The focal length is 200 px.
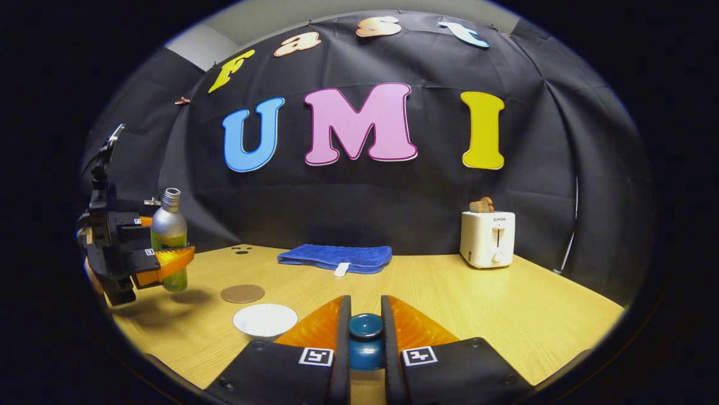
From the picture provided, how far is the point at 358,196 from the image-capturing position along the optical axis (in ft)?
2.100

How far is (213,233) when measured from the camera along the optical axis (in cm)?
77.8

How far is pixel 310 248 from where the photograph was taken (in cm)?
67.4

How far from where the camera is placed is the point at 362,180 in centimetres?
62.7

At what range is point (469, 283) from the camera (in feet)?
1.128

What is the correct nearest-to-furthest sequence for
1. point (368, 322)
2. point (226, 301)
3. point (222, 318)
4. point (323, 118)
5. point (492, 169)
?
point (368, 322), point (222, 318), point (226, 301), point (492, 169), point (323, 118)

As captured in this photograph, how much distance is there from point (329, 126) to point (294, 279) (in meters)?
0.539

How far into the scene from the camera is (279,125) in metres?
0.636

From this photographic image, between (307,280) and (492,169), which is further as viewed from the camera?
(492,169)

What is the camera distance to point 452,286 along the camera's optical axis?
345mm

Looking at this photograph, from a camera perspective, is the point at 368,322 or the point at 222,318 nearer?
the point at 368,322

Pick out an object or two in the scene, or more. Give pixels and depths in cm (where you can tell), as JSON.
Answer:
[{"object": "dark blue lid", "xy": [365, 341], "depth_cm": 8.3}, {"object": "teacup", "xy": [265, 319], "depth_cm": 17.8}, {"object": "white toaster", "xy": [488, 238], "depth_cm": 40.2}, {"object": "bottle", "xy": [168, 232]}, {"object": "round brown coaster", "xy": [242, 294], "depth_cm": 30.3}, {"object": "folded blue towel", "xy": [334, 256], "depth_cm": 58.5}]

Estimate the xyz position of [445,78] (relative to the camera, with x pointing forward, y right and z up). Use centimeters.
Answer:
(49.3, 29.1, 48.9)

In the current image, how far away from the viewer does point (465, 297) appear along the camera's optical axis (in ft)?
0.939

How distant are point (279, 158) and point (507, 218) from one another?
0.758m

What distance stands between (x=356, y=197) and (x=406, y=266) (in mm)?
296

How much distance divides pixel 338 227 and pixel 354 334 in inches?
23.35

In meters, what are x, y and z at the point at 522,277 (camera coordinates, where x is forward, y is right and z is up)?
(0.304, 0.386, -0.195)
